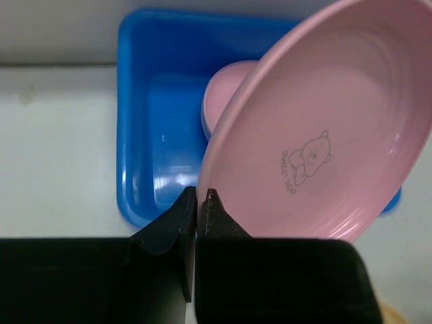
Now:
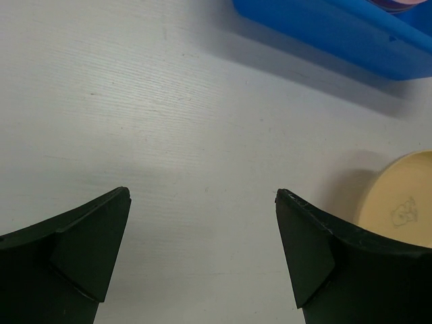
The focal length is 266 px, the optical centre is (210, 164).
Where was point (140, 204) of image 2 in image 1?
out of view
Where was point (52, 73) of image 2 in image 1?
out of view
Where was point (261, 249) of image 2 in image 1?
out of view
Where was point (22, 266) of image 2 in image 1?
on the gripper
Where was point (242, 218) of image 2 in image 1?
out of view
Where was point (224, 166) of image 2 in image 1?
out of view
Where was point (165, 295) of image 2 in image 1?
out of view
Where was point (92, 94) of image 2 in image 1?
out of view
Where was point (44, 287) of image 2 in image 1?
on the gripper
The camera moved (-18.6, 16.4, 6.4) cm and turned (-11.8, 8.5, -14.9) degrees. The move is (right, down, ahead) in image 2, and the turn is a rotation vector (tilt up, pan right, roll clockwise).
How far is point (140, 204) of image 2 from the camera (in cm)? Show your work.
Match in image 1: out of view, so can't triangulate
Estimated depth ≈ 30.7 cm
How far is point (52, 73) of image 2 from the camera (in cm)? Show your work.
Match in image 1: out of view, so can't triangulate
Estimated depth ≈ 27.3 cm
